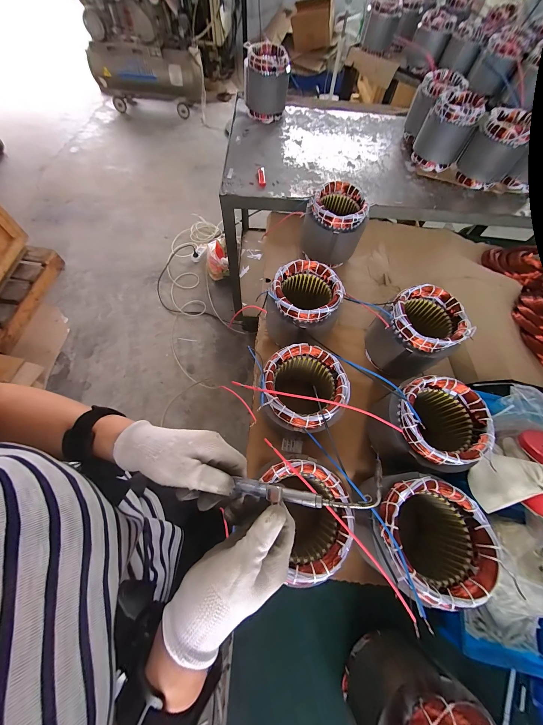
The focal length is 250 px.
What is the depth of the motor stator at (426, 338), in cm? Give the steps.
Opposite edges: (374, 366), (456, 298)
Actual size ≈ 22.9 cm
Apparent size = √((456 − 374)² + (366 − 298)²) = 107 px
Distance = focal length × actual size ÷ apparent size = 250 × 22.9 ÷ 107 = 53.5 cm
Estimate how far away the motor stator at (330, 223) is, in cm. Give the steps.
Opposite edges: (347, 182), (318, 262)
Actual size ≈ 22.5 cm
Apparent size = √((347 − 318)² + (262 − 182)²) = 85 px
Distance = focal length × actual size ÷ apparent size = 250 × 22.5 ÷ 85 = 66.2 cm
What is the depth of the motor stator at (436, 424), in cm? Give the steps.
Opposite edges: (366, 425), (493, 425)
Actual size ≈ 22.8 cm
Apparent size = 493 − 366 = 127 px
Distance = focal length × actual size ÷ apparent size = 250 × 22.8 ÷ 127 = 44.9 cm
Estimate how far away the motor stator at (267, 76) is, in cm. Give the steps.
Opposite edges: (267, 40), (267, 123)
Actual size ≈ 30.4 cm
Apparent size = 123 − 40 = 83 px
Distance = focal length × actual size ÷ apparent size = 250 × 30.4 ÷ 83 = 91.6 cm
